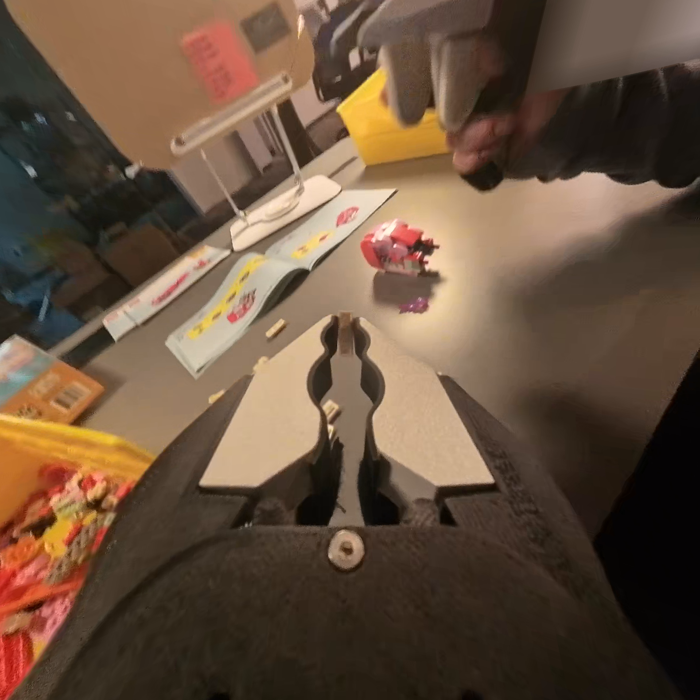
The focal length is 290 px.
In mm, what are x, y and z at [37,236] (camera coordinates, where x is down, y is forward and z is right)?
(-1385, 3570, -3796)

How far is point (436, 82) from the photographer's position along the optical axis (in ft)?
0.532

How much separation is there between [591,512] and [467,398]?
0.378 ft

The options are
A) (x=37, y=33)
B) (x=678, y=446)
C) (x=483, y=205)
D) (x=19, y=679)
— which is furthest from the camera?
(x=37, y=33)

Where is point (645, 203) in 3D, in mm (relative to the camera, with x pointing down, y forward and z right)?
(-124, 250, 252)

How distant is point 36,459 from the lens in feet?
0.946

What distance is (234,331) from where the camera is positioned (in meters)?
0.360

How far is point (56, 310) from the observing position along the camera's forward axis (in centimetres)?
316.9

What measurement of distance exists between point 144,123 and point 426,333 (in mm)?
507

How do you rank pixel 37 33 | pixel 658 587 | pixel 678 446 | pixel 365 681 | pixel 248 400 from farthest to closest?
pixel 37 33 → pixel 678 446 → pixel 658 587 → pixel 248 400 → pixel 365 681

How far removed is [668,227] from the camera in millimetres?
227

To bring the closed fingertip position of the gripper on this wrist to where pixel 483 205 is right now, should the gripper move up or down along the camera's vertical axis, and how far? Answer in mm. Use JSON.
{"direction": "up", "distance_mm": 152}

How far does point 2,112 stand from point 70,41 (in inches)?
189.13

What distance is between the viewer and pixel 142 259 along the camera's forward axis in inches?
96.92

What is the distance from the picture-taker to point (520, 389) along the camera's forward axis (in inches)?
7.49

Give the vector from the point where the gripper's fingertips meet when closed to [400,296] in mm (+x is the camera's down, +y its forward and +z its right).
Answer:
(-38, 140, 50)

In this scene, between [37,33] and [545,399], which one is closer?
[545,399]

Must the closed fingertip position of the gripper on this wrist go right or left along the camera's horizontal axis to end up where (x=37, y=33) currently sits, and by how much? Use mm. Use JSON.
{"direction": "left", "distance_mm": 386}

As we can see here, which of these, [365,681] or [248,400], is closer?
[365,681]

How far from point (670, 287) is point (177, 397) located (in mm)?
431

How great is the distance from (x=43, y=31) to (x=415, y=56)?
506 millimetres

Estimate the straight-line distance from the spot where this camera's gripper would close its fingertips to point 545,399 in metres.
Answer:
0.132

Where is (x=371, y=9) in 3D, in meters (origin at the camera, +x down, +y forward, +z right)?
(-0.173, 0.149, 0.011)

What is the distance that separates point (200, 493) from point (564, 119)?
0.295 m

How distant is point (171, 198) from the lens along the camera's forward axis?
371.3 centimetres

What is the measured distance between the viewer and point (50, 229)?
360.4 cm
